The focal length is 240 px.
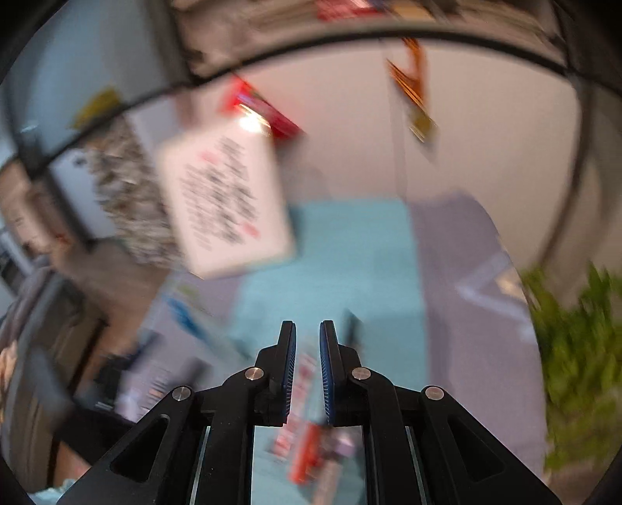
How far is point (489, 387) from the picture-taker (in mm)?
170

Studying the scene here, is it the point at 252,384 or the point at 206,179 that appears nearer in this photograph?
the point at 252,384

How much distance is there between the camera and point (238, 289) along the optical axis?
35.0 centimetres

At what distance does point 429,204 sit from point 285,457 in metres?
0.442

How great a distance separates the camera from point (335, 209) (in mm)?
438

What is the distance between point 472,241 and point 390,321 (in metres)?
0.195

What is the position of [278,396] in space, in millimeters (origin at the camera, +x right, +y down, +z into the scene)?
(-10, 42, 69)

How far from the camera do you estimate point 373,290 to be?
295mm

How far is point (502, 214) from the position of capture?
1.679 ft

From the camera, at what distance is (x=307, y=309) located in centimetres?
29.9

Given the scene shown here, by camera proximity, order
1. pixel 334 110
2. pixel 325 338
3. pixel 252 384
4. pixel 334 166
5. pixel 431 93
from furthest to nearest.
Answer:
pixel 334 166 → pixel 334 110 → pixel 431 93 → pixel 325 338 → pixel 252 384

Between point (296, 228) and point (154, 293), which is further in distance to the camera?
point (154, 293)

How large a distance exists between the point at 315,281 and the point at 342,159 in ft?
1.250

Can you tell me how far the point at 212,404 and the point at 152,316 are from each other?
37.9 centimetres

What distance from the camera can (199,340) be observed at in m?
0.298

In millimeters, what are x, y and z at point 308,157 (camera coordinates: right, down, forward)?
(-1, -282, 581)

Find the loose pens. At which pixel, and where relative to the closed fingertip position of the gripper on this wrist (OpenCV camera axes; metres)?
(311, 446), offset (0.001, 0.132, 0.046)

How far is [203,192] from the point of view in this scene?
339mm
